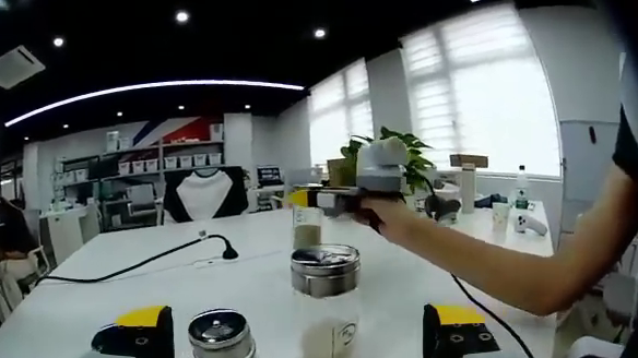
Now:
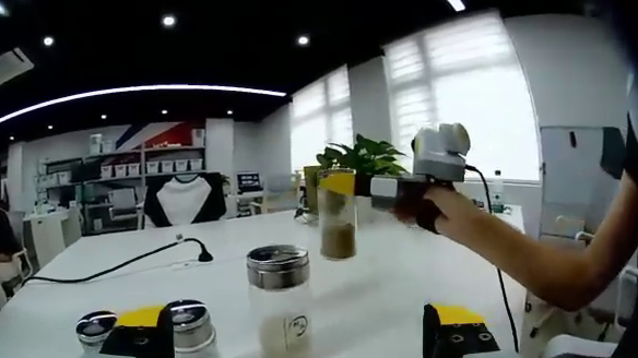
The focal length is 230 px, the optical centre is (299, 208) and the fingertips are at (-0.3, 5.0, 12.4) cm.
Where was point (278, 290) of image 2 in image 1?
[327, 297]
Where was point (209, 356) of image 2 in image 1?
out of view
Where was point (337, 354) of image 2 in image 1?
out of view
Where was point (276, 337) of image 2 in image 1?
[322, 347]
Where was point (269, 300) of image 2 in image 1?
[316, 307]
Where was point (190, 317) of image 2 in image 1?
[227, 330]
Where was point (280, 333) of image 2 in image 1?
[327, 343]
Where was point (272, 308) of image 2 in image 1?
[320, 316]
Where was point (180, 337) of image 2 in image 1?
[217, 355]
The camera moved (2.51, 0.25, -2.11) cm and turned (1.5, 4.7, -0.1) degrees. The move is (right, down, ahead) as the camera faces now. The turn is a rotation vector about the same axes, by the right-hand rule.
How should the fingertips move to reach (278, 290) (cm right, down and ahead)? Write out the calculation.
In image 1: (327, 297)
Lens distortion: too large to triangulate
Depth by eye ≈ 17.7 cm
Right of the camera ≈ -1.8 cm
Down from the camera ≈ 6.7 cm
From the fingertips = (right, down, depth) - fingertips = (-1.8, 6.7, 17.7) - (-0.3, 5.0, 12.4) = (-1.5, 1.7, 5.3) cm
Between the fingers? no
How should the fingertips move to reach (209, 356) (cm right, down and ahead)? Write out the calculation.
In image 1: out of view, so can't triangulate
Depth by eye ≈ 14.5 cm
Right of the camera ≈ -7.2 cm
Down from the camera ≈ 11.9 cm
From the fingertips = (right, down, depth) - fingertips = (-7.2, 11.9, 14.5) - (-0.3, 5.0, 12.4) = (-6.9, 6.9, 2.1) cm
Between the fingers? no
